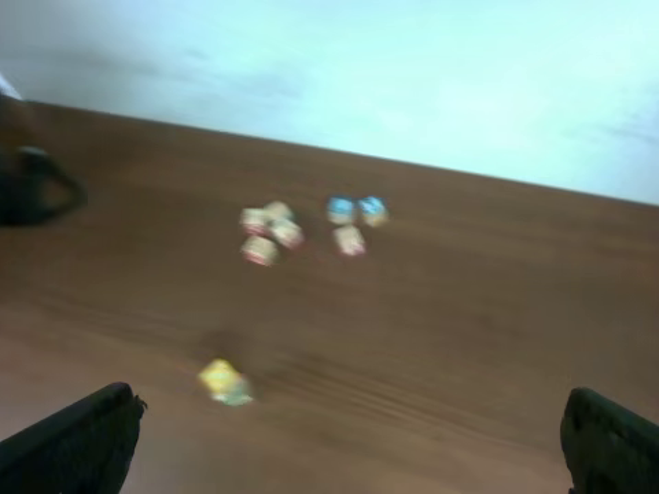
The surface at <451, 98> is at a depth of 64.2 centimetres.
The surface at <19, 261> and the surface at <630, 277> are 96.6 centimetres apart.
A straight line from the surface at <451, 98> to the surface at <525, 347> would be 36.8 centimetres long.
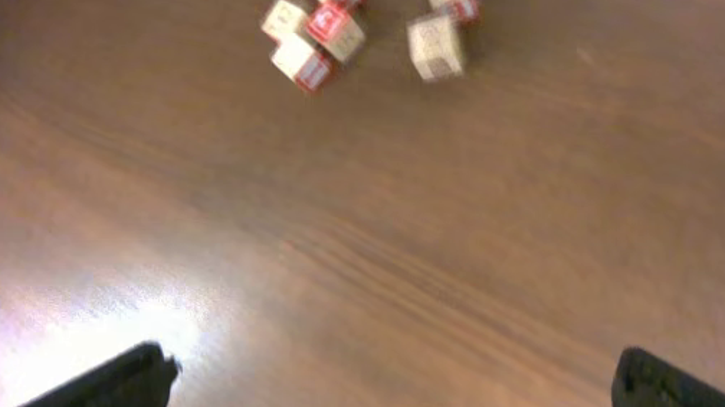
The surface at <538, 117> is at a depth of 31.8 centimetres.
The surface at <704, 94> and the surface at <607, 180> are 7.9 centimetres apart.
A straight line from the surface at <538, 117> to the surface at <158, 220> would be 34.3 centimetres long.
